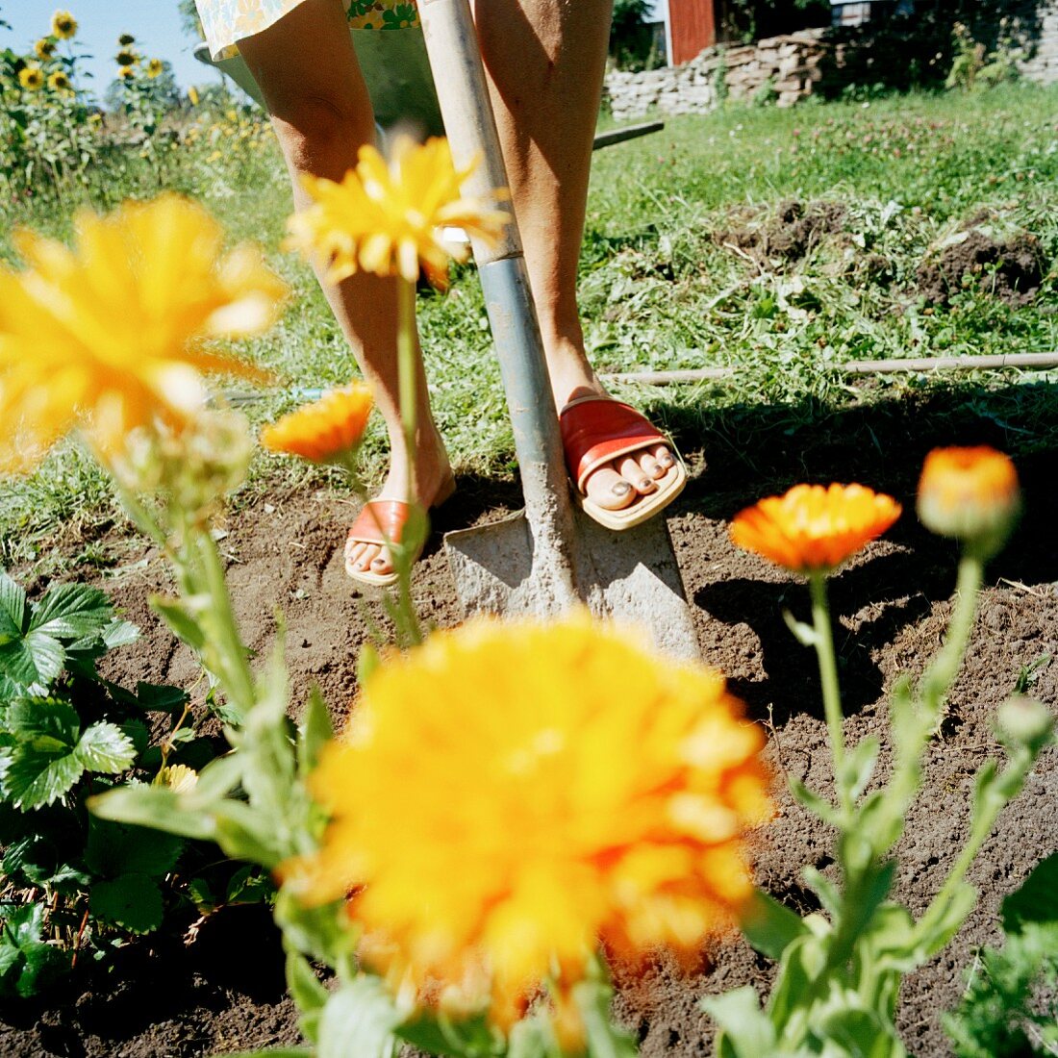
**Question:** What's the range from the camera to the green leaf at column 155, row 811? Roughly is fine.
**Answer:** Depth: 342 millimeters.

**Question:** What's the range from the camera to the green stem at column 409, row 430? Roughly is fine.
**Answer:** Depth: 352 millimeters.

